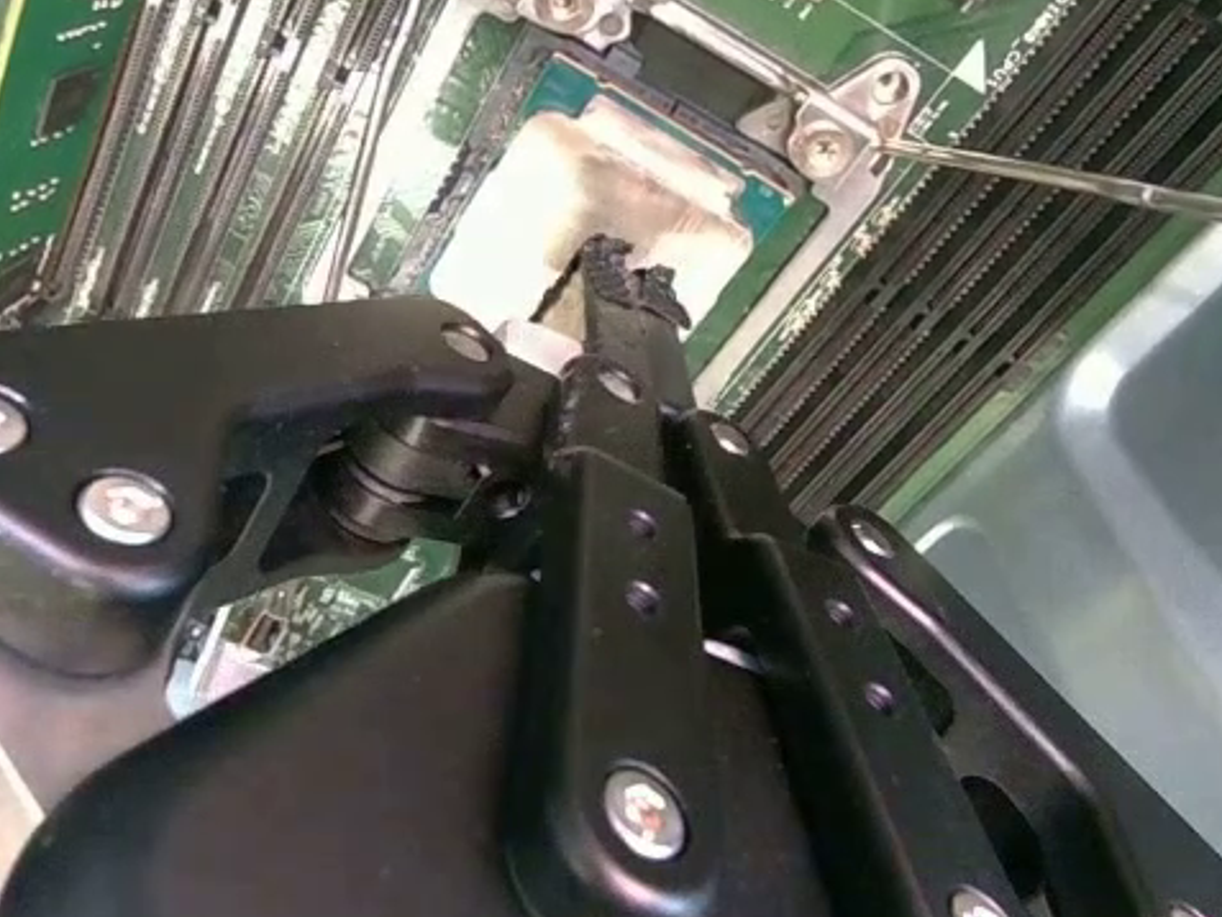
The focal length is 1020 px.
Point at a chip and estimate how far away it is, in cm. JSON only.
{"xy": [67, 101], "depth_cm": 14.3}
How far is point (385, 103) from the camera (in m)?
0.16
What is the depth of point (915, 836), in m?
0.07
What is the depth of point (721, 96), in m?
0.16
